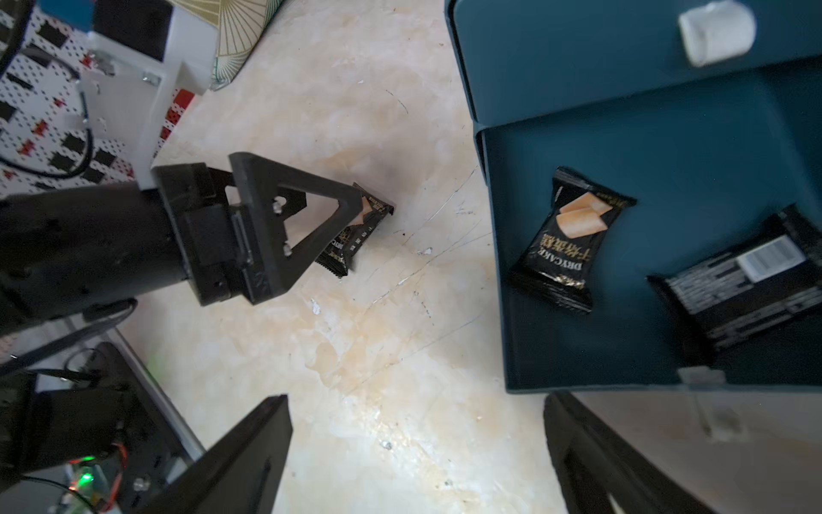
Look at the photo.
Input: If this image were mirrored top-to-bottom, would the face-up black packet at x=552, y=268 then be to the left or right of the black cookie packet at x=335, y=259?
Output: Right.
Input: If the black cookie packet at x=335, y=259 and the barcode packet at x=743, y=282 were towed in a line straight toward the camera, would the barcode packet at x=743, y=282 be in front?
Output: Yes.
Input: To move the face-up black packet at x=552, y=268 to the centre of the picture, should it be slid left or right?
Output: Left.
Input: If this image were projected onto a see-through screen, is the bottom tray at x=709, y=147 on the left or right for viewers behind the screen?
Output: Left.
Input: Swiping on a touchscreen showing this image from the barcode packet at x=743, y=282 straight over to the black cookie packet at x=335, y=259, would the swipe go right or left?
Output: Left.
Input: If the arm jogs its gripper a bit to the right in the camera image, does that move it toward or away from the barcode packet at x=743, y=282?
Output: Toward.
